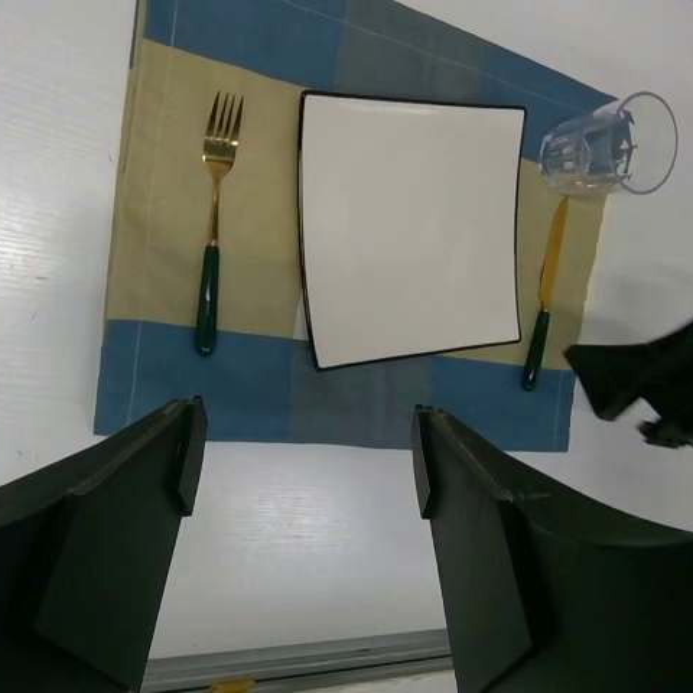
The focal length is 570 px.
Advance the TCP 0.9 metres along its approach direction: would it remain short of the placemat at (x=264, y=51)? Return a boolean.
false
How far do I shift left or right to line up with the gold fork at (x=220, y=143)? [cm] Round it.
About 8 centimetres left.
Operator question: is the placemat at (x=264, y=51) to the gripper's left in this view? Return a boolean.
true
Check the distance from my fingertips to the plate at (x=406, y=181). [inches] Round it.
approx 15 inches
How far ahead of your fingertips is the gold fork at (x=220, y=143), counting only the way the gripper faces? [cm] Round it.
Roughly 30 centimetres.
